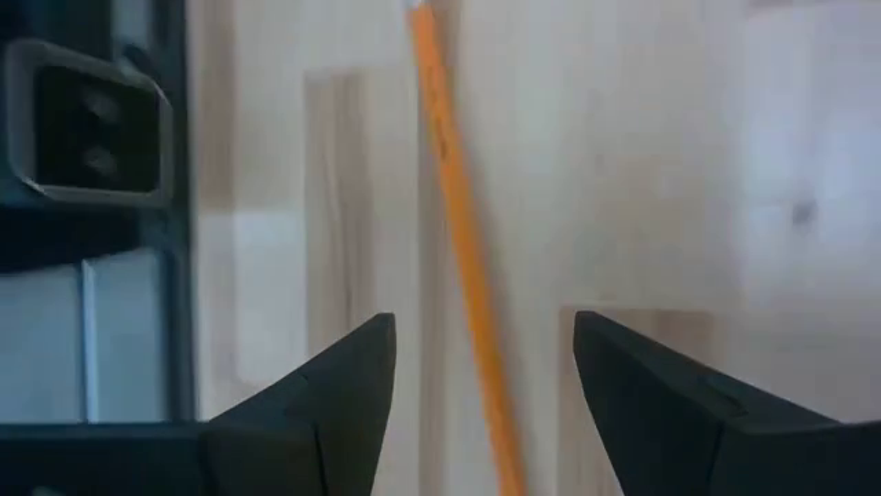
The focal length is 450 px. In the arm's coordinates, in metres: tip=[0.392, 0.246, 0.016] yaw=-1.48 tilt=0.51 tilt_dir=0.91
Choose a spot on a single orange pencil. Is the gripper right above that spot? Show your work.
Single orange pencil: at (461, 248)
Going straight down, the gripper lands at: (507, 312)
Gap right in the image: about -0.013 m
Gap up in the image: about 0.018 m
Image right, in the arm's axes = (cos(yaw), sin(yaw)) = (cos(-1.48), sin(-1.48)) = (0.091, -0.996)
Image up, in the arm's axes = (-sin(yaw), cos(yaw)) = (0.996, 0.091)
Move = gap right * image right + gap up * image up = -0.013 * (0.091, -0.996) + 0.018 * (0.996, 0.091) = (0.017, 0.015) m
Target = tip + move = (0.392, 0.246) + (0.017, 0.015) = (0.409, 0.261) m
Length of the move = sqrt(0.017^2 + 0.015^2) = 0.023 m
Lined up (within 0.02 m)? 0.023 >= 0.02, so no
